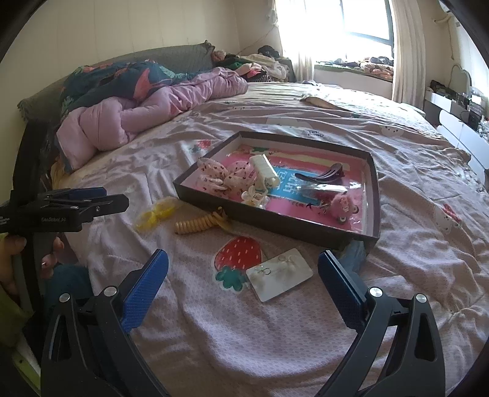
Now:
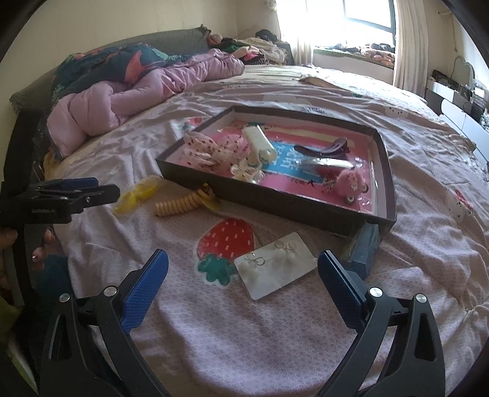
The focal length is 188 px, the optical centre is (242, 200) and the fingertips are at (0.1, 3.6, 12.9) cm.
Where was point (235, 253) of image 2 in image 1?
[246, 265]
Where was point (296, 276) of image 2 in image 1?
[296, 283]
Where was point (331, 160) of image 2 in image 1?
[326, 185]
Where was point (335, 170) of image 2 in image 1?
[330, 194]
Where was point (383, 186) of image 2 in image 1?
[372, 206]
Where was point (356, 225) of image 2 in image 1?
[345, 241]
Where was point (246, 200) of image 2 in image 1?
[254, 221]
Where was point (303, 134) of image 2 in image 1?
[303, 159]
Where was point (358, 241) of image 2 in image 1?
[346, 254]
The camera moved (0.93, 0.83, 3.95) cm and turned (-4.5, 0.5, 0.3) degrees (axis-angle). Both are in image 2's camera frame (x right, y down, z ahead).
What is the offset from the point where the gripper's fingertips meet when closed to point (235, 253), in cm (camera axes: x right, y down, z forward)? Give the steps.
Same point in image 1: (246, 265)
Lens distortion: small
With the camera's turn undone = (246, 265) rotated by (4.5, -0.5, -0.3) degrees = (245, 249)
Disparity in x = 245 − 235 = 10 px
Pixels from centre = 245 − 242 = 3 px
Depth = (focal length × move right − pixels from centre × move ahead) ÷ disparity = (188 × 0.93 − 3 × 3.95) ÷ 10 = (174.84 − 11.85) ÷ 10 = 162.99 ÷ 10 = 16.3 cm
Right of the camera ≈ -0.7 cm
Down from the camera ≈ 4.8 cm
From the fingertips = (right, down, depth) − fingertips = (-0.7, 4.8, 16.3) − (0.1, 3.6, 12.9) = (-0.8, 1.2, 3.4) cm
Between the fingers? no
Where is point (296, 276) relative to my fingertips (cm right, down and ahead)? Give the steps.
Same point in image 1: (296, 283)
Lens distortion: too large to triangulate
Depth ≈ 14.0 cm
Right of the camera ≈ 4.4 cm
Down from the camera ≈ 6.2 cm
From the fingertips = (right, down, depth) − fingertips = (4.4, 6.2, 14.0) − (0.1, 3.6, 12.9) = (4.3, 2.6, 1.1) cm
Between the fingers? no
